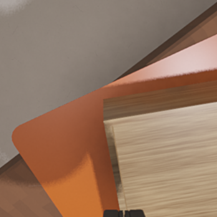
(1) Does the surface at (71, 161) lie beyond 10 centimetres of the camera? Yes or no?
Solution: Yes.
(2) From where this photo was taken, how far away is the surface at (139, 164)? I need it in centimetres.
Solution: About 17.2 centimetres.
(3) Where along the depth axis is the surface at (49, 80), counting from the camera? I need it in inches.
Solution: About 43.5 inches.
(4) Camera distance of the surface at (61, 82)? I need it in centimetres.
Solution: About 110.9 centimetres.
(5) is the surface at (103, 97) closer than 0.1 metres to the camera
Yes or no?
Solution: No.
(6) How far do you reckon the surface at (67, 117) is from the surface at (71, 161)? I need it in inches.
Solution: About 1.4 inches.
